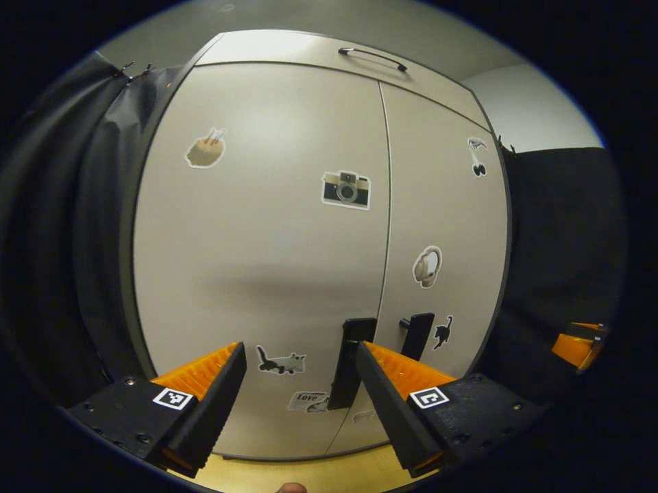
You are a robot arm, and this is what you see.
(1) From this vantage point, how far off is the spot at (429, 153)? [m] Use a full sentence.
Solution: The spot at (429, 153) has a depth from the camera of 0.223 meters.
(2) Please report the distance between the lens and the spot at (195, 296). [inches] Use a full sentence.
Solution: The distance from the camera to the spot at (195, 296) is 6.5 inches.
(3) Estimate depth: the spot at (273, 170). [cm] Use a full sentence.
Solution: The range from the camera to the spot at (273, 170) is 17.6 centimeters.
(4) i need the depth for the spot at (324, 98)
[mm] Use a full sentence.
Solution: Seen from the camera, the spot at (324, 98) lies at a depth of 183 millimeters.
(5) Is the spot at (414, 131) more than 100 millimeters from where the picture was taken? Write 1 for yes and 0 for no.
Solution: 1
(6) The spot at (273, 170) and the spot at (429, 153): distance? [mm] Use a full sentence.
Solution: The real-world distance between the spot at (273, 170) and the spot at (429, 153) is approximately 184 millimeters.
